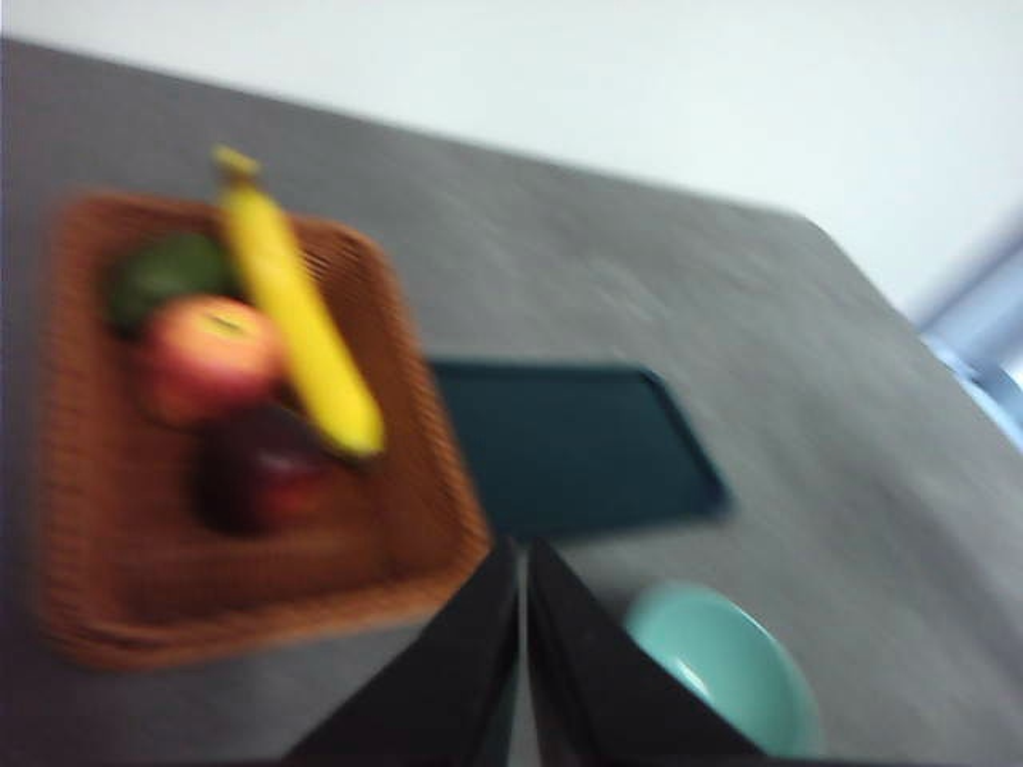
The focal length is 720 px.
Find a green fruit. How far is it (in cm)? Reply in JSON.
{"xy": [183, 264], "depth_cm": 41.5}
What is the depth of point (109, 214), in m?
0.429
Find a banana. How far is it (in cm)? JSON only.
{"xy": [331, 390], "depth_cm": 41.9}
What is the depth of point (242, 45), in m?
0.658
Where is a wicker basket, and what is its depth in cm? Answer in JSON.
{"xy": [144, 590], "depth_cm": 34.2}
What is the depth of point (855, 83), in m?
0.961
